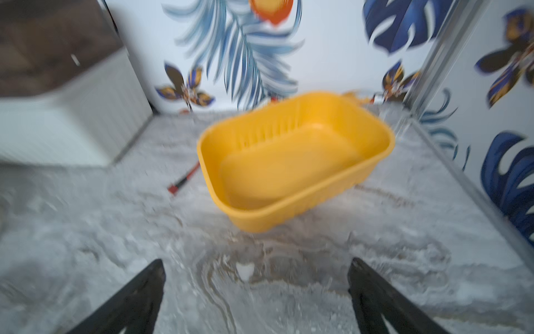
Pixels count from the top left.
**How far apart are the fingertips and the white storage box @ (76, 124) (mm)? Answer in a sentence.**
Measured from the fingertips, the white storage box is 351mm away.

